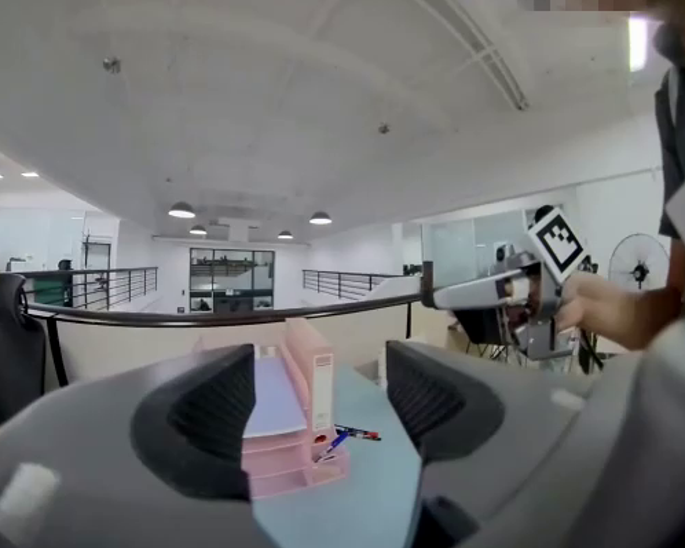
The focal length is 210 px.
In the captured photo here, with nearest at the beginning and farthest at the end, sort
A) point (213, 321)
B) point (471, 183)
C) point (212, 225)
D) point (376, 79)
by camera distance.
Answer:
point (213, 321), point (376, 79), point (471, 183), point (212, 225)

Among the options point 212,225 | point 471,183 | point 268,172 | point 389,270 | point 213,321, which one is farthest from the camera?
point 212,225

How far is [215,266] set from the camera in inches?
245.40

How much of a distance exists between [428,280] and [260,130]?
402.2 centimetres

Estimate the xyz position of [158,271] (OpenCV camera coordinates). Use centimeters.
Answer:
(-589.5, 11.3, 523.1)

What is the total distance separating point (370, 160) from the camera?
4.030m

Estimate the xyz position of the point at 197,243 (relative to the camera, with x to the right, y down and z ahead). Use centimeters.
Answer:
(-485.5, -93.6, 589.4)

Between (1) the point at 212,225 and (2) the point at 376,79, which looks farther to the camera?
(1) the point at 212,225

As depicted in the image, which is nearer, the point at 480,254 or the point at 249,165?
the point at 249,165

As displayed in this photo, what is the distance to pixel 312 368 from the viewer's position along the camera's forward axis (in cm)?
40.6

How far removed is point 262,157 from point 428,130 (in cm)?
329.3

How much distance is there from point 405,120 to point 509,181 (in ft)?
6.323

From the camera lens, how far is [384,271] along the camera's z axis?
5.084 m

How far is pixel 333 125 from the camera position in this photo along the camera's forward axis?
9.688ft

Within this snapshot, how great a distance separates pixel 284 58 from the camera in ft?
5.269

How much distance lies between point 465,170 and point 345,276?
13.333ft

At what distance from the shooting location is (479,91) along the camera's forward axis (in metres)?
2.076

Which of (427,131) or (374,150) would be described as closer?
(427,131)

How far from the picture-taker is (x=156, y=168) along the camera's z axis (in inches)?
115.20

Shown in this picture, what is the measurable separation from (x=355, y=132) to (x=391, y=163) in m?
1.232

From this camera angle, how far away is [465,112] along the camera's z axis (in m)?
2.558

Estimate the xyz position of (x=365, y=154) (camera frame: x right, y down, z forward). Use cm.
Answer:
(51.2, -243.7, 383.2)

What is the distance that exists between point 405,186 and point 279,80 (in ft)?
9.744
